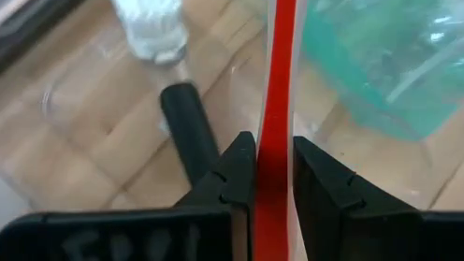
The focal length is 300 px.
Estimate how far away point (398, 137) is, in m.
0.29
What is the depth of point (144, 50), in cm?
25.3
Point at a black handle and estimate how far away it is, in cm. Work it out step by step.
Location: (194, 138)
Edge pixels: (172, 139), (208, 126)
Apparent size = √((208 − 172)² + (139 − 126)²) = 38 px
True size ≈ 3.0 cm
Distance = focal length × true size / apparent size = 300 × 3.0 / 38 = 23.7 cm
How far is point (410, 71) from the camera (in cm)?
29.4
